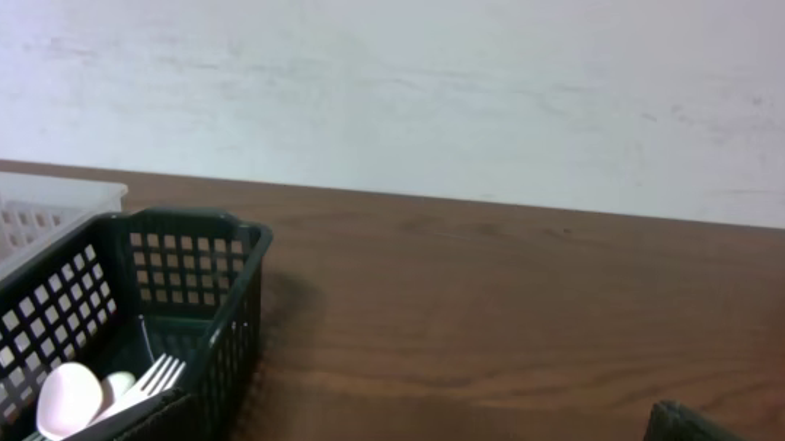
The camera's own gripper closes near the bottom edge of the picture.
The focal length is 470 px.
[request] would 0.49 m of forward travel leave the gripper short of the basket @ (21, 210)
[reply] no
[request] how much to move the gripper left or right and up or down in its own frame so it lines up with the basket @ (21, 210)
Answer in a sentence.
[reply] To center the basket @ (21, 210) on the tool axis, the gripper moves 30.7 cm left and 4.3 cm down.
